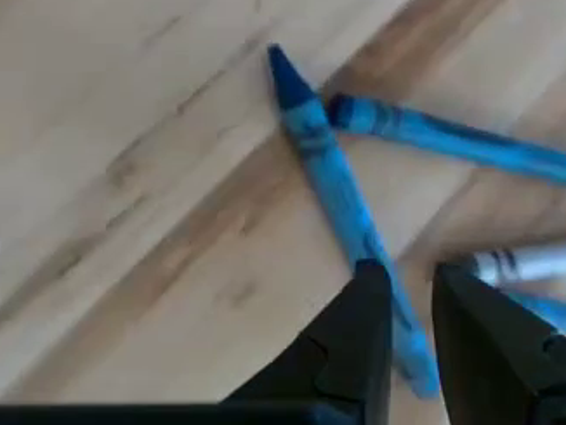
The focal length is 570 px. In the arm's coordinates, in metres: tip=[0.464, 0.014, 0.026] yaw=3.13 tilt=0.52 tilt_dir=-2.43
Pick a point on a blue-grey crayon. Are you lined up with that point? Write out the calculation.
Blue-grey crayon: at (330, 177)
Where the gripper would land: (358, 261)
Gap right in the image ≈ -0.008 m
Gap up in the image ≈ 0.020 m
Image right, in the arm's axes = (cos(yaw), sin(yaw)) = (cos(3.13), sin(3.13)) = (-1.000, 0.012)
Image up, in the arm's axes = (-sin(yaw), cos(yaw)) = (-0.012, -1.000)
Move = gap right · image right + gap up · image up = -0.008 · (-1.000, 0.012) + 0.020 · (-0.012, -1.000) = (0.008, -0.020) m
Goal = tip + move = (0.464, 0.014) + (0.008, -0.020) = (0.472, -0.006) m
Distance to move = √(0.008² + (-0.020)²) = 0.022 m
Lined up (within 0.02 m)? 0.022 ≥ 0.02, so no
